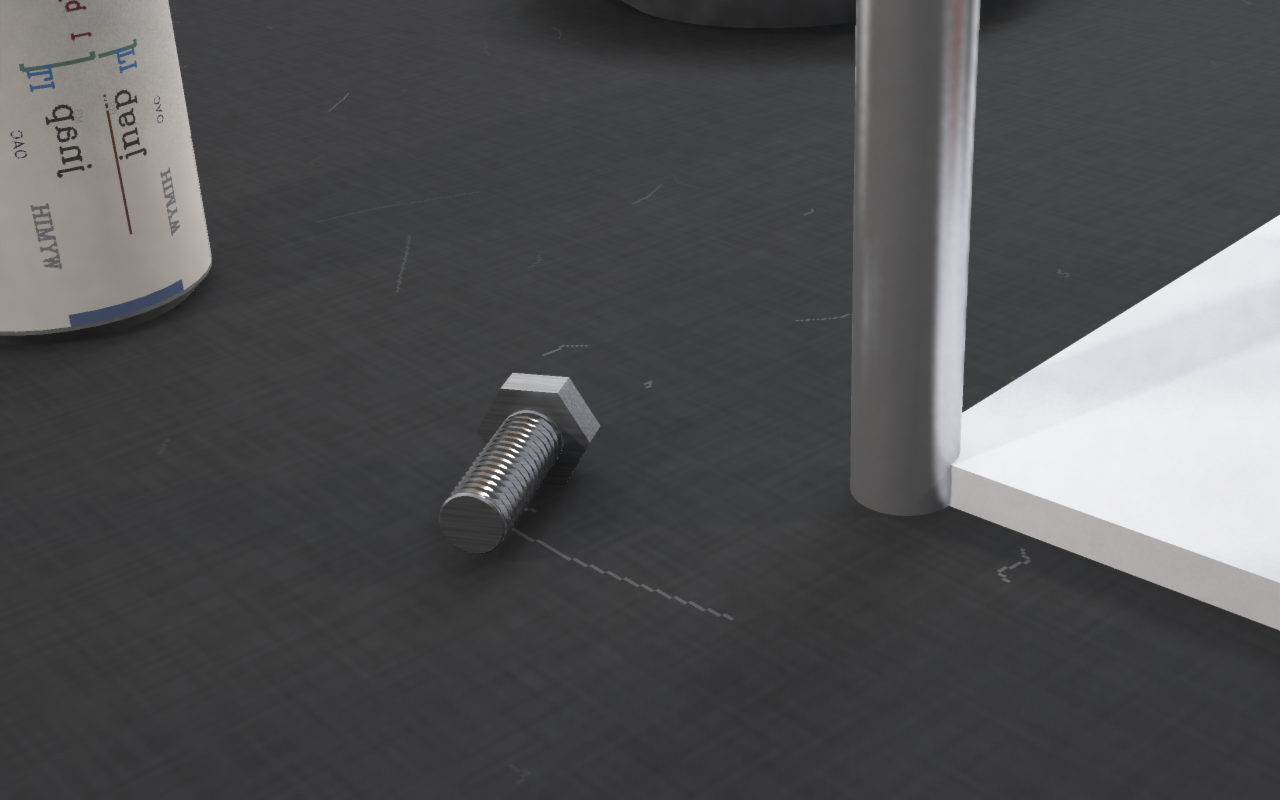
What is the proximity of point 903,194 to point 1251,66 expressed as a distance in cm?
31.3

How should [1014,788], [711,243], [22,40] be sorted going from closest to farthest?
[1014,788] → [22,40] → [711,243]

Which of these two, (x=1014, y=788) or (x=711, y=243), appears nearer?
(x=1014, y=788)

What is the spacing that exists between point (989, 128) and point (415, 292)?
18.7 cm

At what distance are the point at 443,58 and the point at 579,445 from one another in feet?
1.033

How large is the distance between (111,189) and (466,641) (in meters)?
0.157

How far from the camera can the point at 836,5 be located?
579mm

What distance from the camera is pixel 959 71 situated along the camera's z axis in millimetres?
256

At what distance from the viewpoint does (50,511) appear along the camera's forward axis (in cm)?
30.4

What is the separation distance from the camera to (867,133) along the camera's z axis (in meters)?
0.263

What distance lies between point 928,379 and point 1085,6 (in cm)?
37.5

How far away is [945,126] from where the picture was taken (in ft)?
0.849

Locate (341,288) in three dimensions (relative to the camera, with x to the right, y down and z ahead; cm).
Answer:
(-7.0, -2.6, 39.5)

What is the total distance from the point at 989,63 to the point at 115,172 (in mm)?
298

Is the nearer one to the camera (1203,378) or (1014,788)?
(1014,788)

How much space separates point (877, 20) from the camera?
10.00 inches

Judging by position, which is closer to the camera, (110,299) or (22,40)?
(22,40)

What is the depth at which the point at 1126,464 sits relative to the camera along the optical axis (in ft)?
0.935

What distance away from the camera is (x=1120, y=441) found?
293 millimetres

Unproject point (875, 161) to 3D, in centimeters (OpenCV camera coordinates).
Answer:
(3.7, -3.8, 26.4)

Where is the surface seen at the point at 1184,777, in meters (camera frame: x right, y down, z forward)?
(0.073, 0.051, 0.224)

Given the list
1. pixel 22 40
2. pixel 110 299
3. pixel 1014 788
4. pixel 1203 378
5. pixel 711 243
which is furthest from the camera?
pixel 711 243

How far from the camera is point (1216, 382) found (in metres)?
0.311
